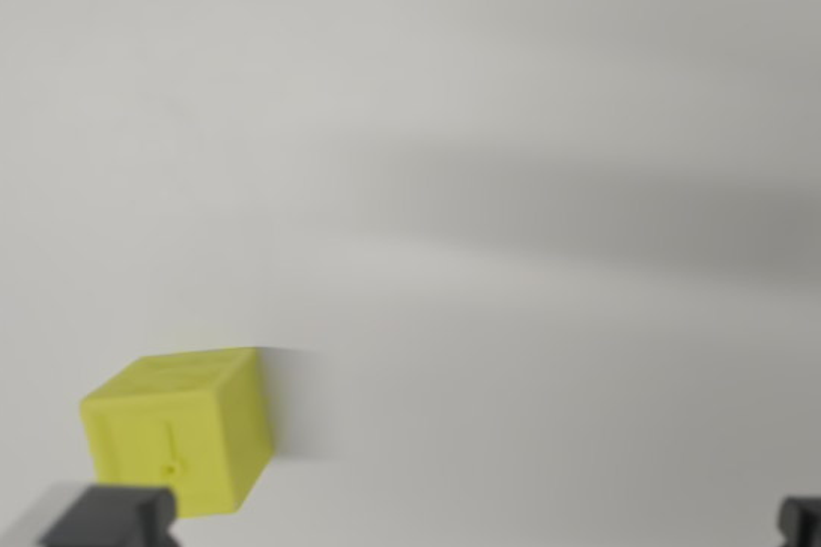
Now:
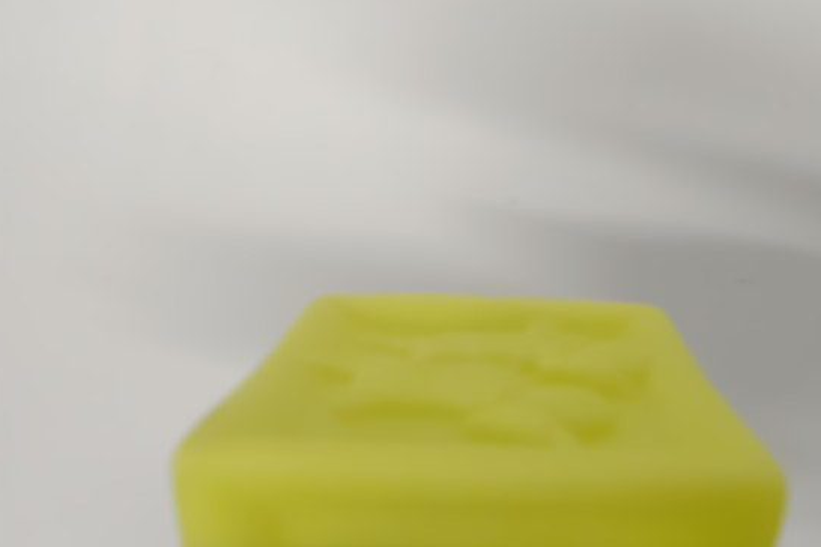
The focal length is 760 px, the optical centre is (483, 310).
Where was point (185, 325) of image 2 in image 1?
[32, 452]
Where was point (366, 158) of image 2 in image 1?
[119, 341]
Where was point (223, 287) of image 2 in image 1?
[50, 427]
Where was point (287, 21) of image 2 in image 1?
[57, 272]
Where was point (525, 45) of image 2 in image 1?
[197, 267]
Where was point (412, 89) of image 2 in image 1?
[137, 299]
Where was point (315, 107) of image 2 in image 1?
[82, 316]
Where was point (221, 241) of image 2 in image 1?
[44, 400]
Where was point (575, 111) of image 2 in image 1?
[236, 299]
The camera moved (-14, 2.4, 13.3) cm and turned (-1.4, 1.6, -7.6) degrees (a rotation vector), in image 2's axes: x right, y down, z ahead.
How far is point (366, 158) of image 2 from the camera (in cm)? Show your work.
Same point in image 1: (119, 341)
Lens distortion: small
With the camera's turn undone = (119, 341) rotated by (1.4, -1.6, 7.6) degrees = (93, 272)
Parallax in x = 93 - 366 = -273 px
Pixels from centre = 93 - 483 = -390 px
Depth = (focal length · move right - pixels from centre · move ahead) / parallax = (760 · (-14) - (-390) · 13.3) / (-273) = (-10640 - (-5187)) / (-273) = -5453 / (-273) = 20.0 cm
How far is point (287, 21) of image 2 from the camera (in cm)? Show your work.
Same point in image 1: (57, 272)
Lens distortion: small
With the camera's turn undone = (57, 272) rotated by (1.4, -1.6, 7.6) degrees = (38, 194)
Parallax in x = 38 - 287 = -249 px
Pixels from centre = 38 - 483 = -445 px
Depth = (focal length · move right - pixels from centre · move ahead) / parallax = (760 · (-14) - (-445) · 13.3) / (-249) = (-10640 - (-5918.5)) / (-249) = -4721.5 / (-249) = 19.0 cm
